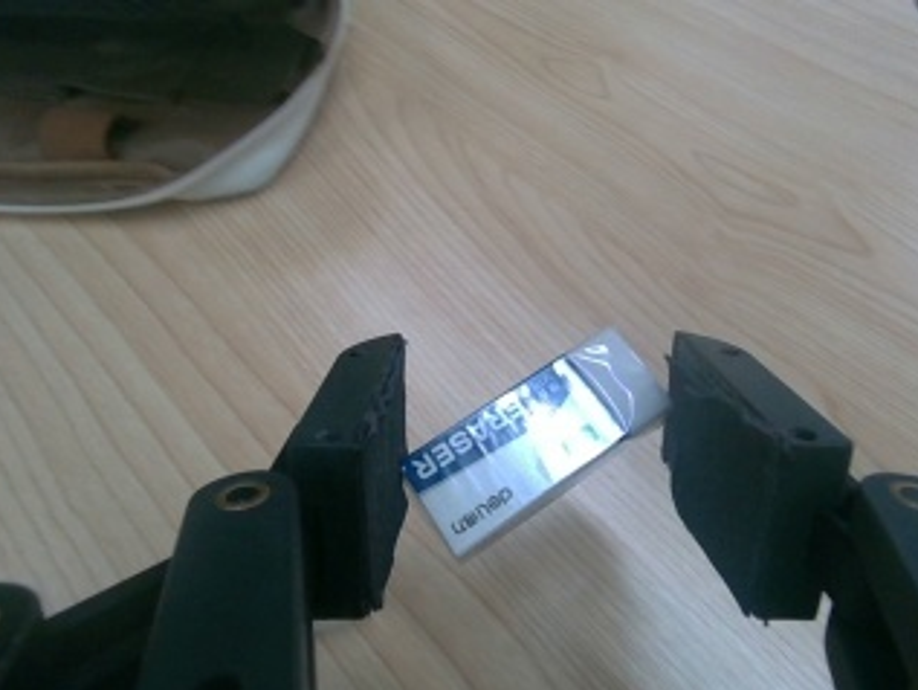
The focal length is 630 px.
Which object, the small blue-and-white eraser at pixel column 522, row 447 or the open case at pixel column 88, row 120, has more distance to the camera?
=> open case
What is the real-world size of the small blue-and-white eraser at pixel column 522, row 447 at its longest (centimetres)? A rough figure will do. Leave out the unit.
=> 4
Quick check: how far is the open case at pixel column 88, row 120 from the small blue-and-white eraser at pixel column 522, row 447 (centimetres)? A rough figure will do. Leave out the unit.
=> 21
